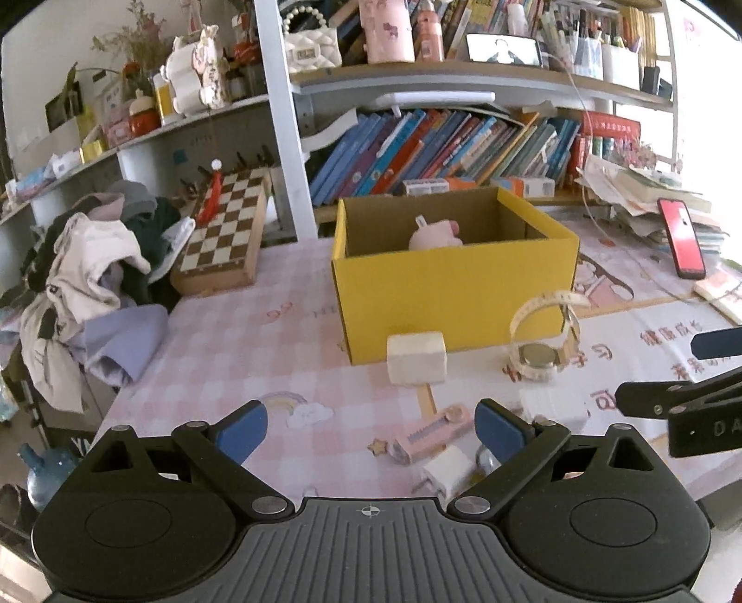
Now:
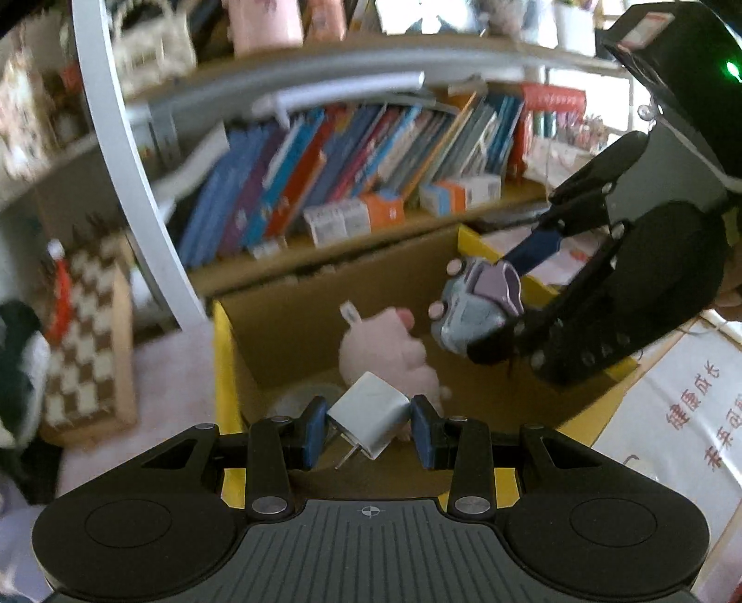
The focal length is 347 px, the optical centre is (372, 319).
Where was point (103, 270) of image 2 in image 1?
[250, 185]
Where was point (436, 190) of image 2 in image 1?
[502, 181]
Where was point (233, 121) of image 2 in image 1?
[361, 108]
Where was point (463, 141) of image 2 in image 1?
[529, 149]
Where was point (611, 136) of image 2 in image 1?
[659, 162]
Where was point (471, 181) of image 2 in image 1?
[530, 179]
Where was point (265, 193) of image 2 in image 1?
[376, 161]
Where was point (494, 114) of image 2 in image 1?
[555, 131]
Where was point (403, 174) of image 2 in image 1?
[479, 166]
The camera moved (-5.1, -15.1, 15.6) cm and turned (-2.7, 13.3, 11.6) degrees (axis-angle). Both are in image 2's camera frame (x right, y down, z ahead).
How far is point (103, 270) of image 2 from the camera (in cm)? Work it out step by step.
Match in image 1: (250, 185)
Lens distortion: too large to triangulate
Estimated depth: about 36.1 cm
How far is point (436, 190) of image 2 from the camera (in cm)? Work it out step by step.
Match in image 1: (502, 181)
Lens distortion: too large to triangulate
Estimated depth: about 51.5 cm
